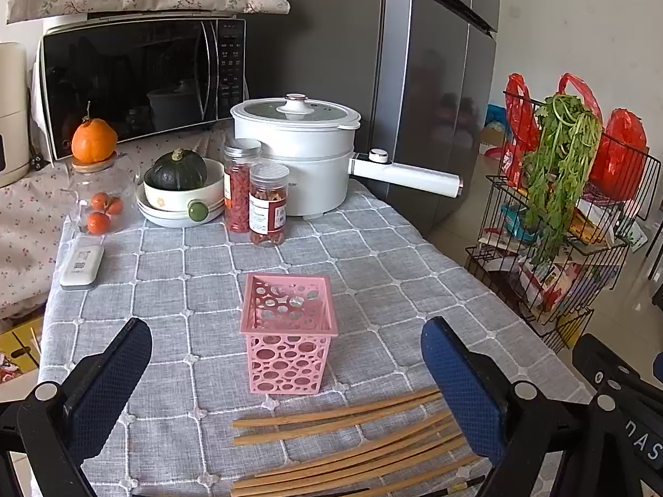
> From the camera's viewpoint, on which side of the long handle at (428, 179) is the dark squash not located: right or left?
Right.
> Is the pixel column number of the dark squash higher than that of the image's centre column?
No.
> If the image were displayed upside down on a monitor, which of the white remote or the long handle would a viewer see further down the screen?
The long handle.
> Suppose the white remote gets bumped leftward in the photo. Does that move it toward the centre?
No.
